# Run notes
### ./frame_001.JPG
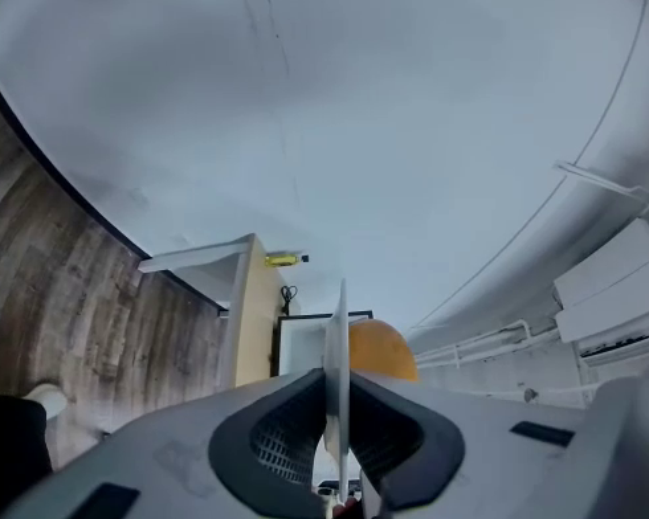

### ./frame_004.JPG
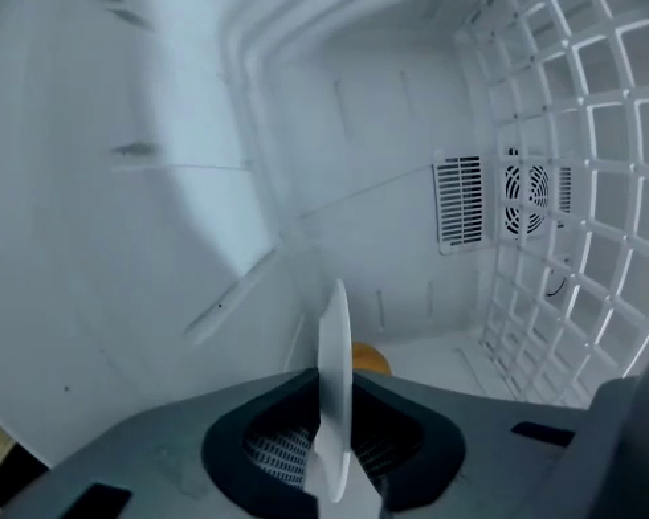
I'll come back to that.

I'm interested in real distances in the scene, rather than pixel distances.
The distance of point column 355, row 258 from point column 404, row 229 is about 5.6 centimetres.
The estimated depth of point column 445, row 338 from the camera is 22.7 centimetres.
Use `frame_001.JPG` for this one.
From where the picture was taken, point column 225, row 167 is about 54.5 centimetres away.
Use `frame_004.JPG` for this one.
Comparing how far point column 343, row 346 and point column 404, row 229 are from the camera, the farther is point column 404, row 229.
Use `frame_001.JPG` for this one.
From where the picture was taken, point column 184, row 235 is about 77.8 centimetres away.
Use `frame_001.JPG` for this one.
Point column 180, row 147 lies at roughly 46.4 centimetres from the camera.
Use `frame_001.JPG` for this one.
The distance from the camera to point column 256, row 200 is 66.9 centimetres.
